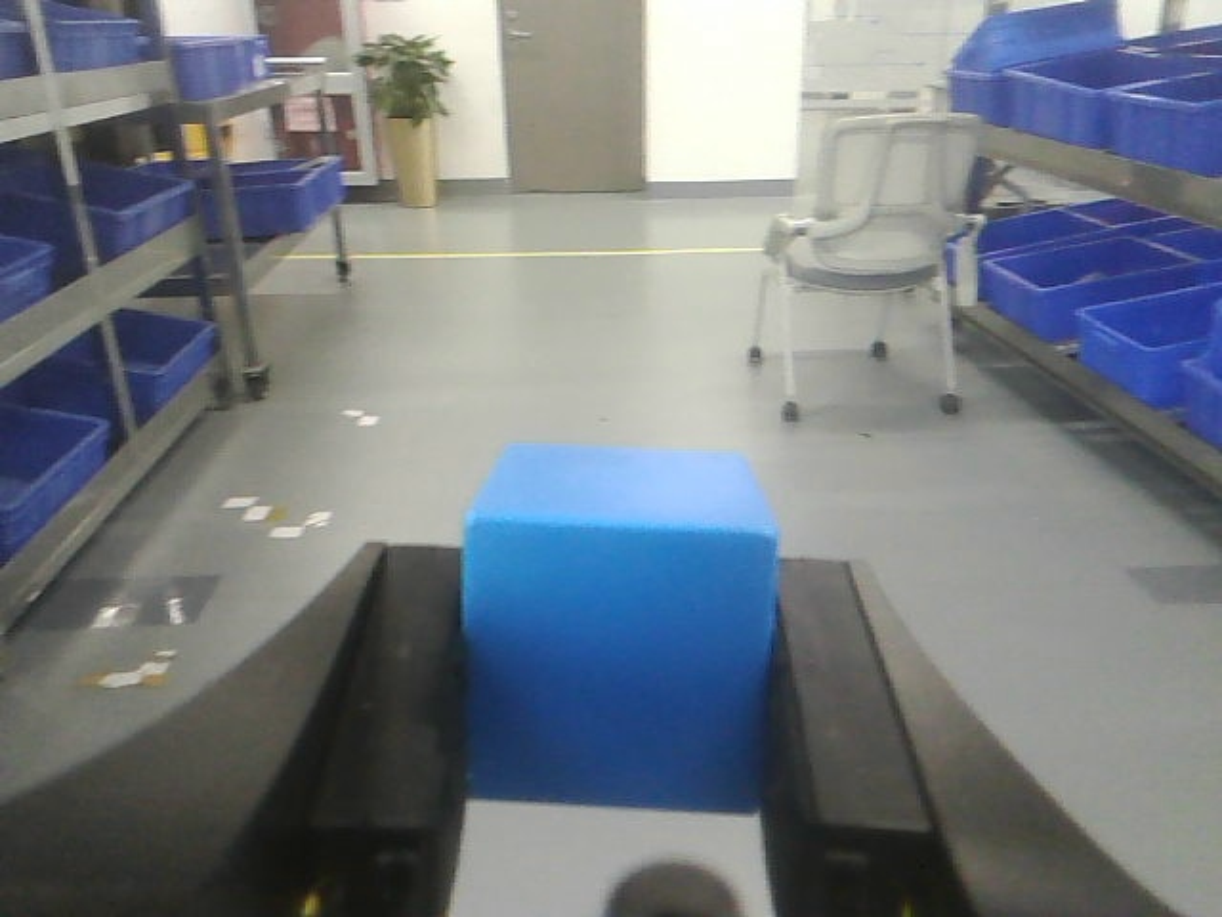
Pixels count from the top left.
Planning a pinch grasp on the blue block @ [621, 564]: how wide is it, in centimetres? Close to 3.2 centimetres.
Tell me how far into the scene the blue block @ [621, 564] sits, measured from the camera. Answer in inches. I'd say 3.8 inches.
